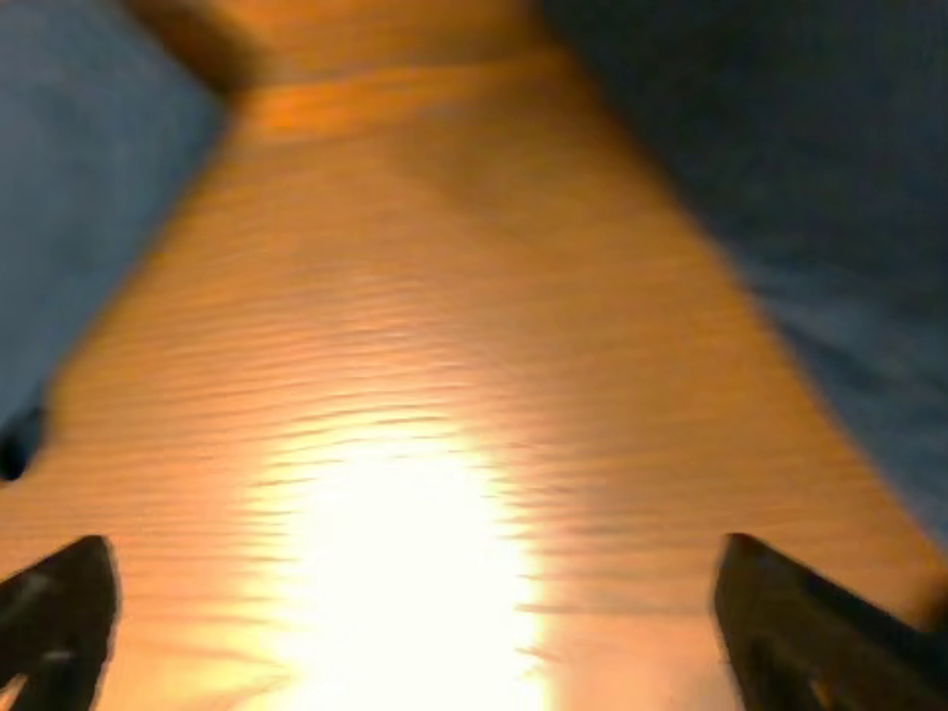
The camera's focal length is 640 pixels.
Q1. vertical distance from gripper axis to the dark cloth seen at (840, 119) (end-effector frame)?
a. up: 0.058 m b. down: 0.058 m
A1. a

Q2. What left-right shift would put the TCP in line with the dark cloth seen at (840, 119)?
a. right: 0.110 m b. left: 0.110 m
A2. a

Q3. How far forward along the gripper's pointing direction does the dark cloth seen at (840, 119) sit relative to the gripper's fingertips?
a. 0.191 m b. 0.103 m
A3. b

